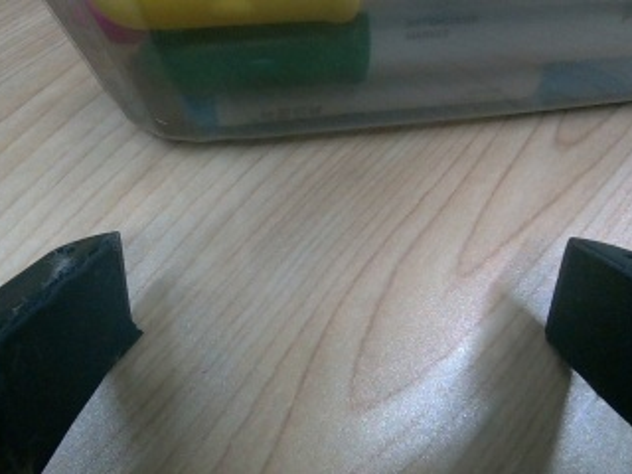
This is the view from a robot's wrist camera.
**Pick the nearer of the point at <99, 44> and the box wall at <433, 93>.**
the point at <99, 44>

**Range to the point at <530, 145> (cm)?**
12.4 centimetres

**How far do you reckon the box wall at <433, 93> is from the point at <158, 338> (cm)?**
9.3 centimetres

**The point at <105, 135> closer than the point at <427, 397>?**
no

